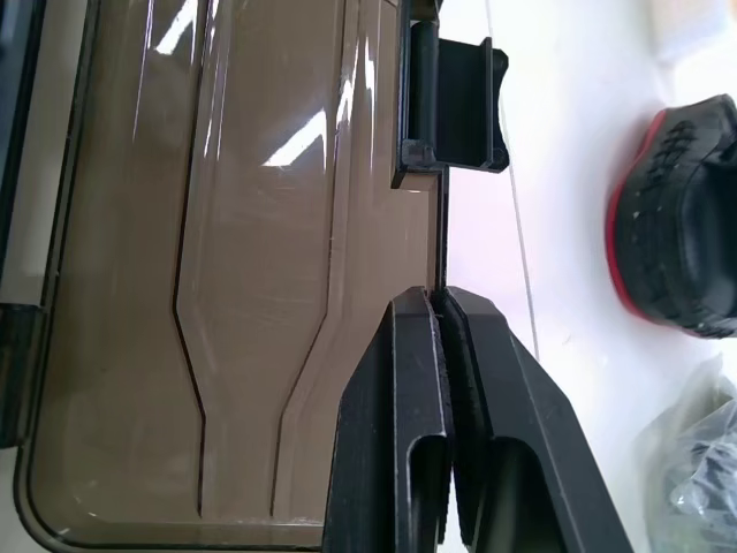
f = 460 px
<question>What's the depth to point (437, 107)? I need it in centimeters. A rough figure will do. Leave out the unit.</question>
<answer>10</answer>
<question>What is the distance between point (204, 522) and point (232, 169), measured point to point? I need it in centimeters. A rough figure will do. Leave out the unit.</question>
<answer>10</answer>
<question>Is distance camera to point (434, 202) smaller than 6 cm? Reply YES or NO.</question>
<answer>NO.</answer>
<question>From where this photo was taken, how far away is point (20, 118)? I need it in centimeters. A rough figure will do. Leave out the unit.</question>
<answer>10</answer>
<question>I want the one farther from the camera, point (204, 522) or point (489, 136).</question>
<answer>point (204, 522)</answer>
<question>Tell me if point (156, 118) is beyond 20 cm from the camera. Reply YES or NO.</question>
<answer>NO.</answer>
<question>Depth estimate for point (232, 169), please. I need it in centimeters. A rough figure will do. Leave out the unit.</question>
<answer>14</answer>
